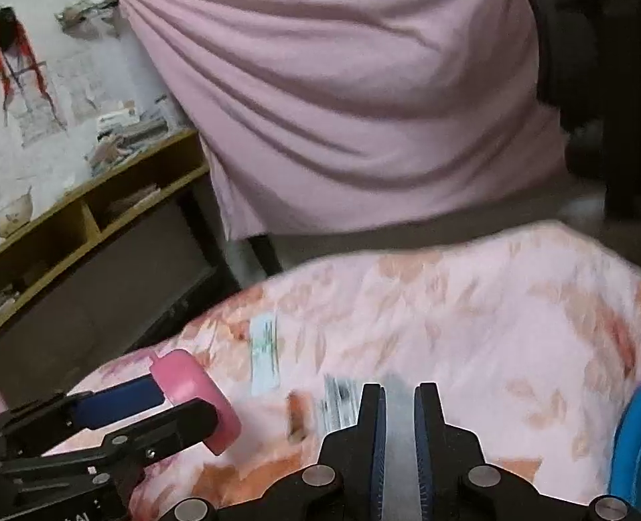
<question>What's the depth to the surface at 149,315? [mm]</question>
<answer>The camera is 1446mm from the surface at 149,315.</answer>
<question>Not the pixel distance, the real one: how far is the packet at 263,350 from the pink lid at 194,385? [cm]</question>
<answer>Just about 13.6cm.</answer>
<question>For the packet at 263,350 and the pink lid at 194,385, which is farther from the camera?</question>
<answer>I'd go with the packet.</answer>
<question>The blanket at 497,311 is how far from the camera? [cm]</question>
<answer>Roughly 21.7cm from the viewpoint.</answer>
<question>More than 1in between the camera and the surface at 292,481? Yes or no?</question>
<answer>Yes</answer>
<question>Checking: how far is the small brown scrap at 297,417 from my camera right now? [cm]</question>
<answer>I'd estimate 23.6cm.</answer>
